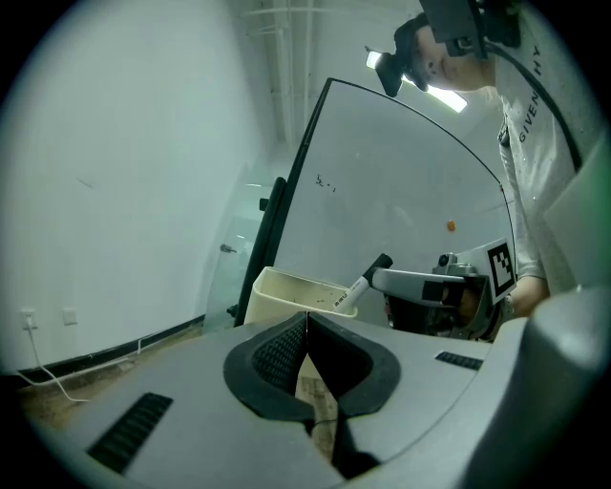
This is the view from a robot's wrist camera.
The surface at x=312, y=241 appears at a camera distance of 26 centimeters.
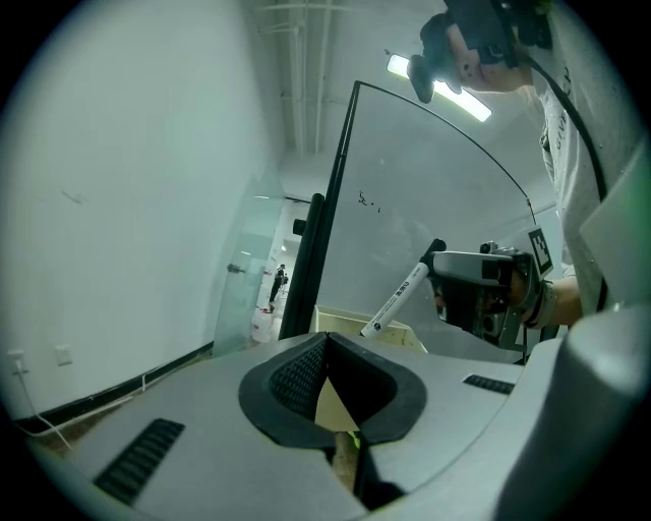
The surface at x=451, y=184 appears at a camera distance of 31 centimeters.
